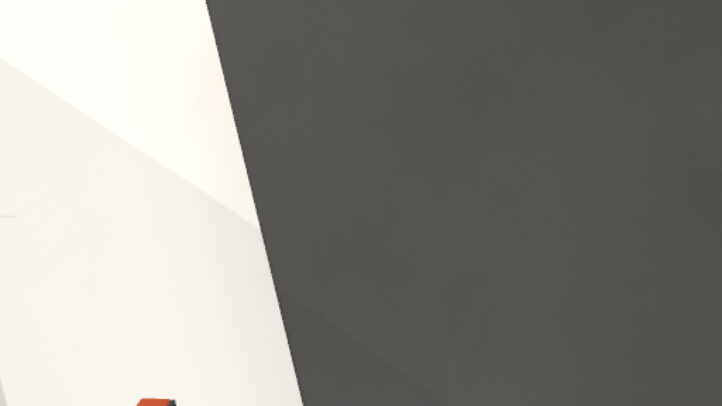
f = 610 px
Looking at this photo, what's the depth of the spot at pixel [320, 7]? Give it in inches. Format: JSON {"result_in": 5.7}
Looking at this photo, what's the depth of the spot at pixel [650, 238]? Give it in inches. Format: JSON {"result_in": 5.9}
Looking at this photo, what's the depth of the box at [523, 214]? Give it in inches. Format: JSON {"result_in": 5.8}
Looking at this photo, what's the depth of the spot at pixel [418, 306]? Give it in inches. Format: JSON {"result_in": 5.7}
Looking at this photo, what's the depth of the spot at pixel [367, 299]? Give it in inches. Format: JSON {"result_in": 5.7}
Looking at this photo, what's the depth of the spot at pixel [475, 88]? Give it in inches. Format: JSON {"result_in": 5.8}
